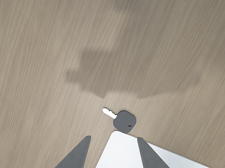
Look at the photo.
Relative to the jaws, the side-to-side position of the key at (122, 120) is 1 cm right.
Only counting the approach direction, the key at (122, 120) is forward of the fingertip plane by 7 cm.
